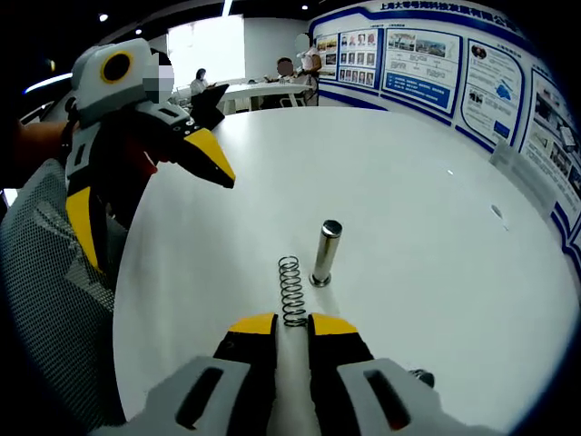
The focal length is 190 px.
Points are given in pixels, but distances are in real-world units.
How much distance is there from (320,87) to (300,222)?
459.3 cm

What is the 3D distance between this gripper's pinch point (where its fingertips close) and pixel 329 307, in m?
0.021

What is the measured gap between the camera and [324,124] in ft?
1.436

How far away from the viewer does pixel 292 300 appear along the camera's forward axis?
0.130 m

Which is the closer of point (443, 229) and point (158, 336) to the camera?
point (158, 336)

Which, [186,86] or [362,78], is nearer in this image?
[362,78]

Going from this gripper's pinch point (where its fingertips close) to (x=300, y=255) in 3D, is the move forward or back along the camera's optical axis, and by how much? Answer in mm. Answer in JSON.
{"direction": "forward", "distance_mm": 34}

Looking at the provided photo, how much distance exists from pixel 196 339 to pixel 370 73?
3366mm

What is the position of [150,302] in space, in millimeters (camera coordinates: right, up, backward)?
(-121, -66, -117)

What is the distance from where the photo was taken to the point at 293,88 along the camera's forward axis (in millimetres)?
1716

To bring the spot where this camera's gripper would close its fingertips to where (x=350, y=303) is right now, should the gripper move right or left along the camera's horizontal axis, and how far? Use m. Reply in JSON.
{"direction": "right", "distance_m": 0.037}

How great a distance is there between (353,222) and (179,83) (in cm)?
468.6

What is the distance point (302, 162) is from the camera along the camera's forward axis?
279 mm

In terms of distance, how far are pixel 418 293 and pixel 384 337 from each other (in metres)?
0.051

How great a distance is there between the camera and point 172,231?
0.576 ft

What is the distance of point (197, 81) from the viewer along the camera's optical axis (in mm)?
2644

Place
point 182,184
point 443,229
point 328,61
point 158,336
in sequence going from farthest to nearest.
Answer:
1. point 328,61
2. point 182,184
3. point 443,229
4. point 158,336

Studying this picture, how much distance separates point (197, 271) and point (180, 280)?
1.8 cm

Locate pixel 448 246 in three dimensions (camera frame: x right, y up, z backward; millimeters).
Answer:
(174, -26, -163)

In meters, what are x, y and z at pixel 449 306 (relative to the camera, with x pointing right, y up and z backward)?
(0.137, -0.073, -0.115)

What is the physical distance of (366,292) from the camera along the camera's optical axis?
0.439ft

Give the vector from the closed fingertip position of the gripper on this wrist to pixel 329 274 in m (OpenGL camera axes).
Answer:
(0.024, 0.022, -0.018)

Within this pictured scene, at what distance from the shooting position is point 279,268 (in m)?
0.149

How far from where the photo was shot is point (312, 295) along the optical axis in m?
0.133

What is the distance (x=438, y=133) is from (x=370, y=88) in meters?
2.473

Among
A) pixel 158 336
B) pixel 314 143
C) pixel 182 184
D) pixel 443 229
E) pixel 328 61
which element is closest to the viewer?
pixel 158 336
